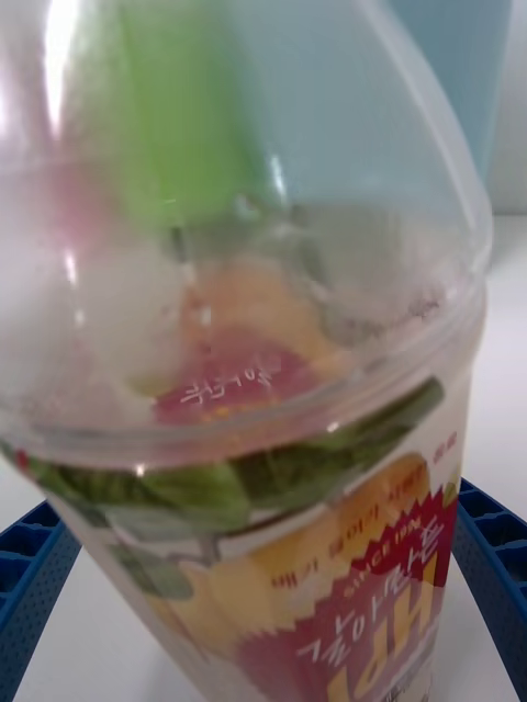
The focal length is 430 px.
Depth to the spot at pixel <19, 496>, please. approximately 22.3 centimeters
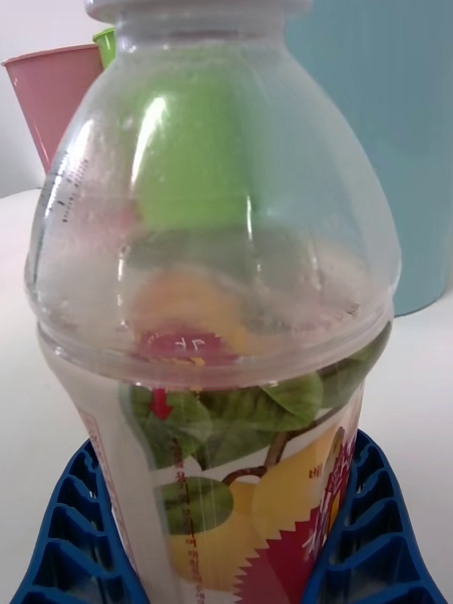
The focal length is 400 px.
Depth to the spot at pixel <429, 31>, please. approximately 20.6 centimeters
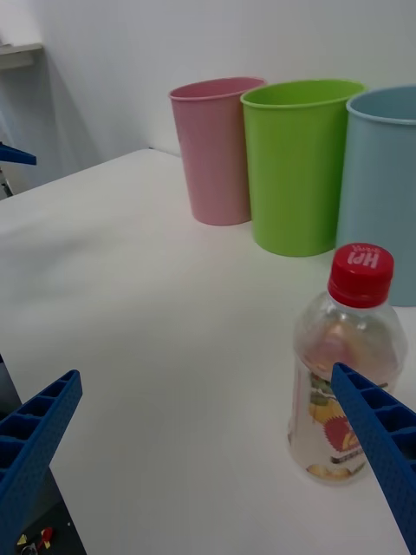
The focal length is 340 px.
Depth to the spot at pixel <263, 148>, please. approximately 45.2 centimeters
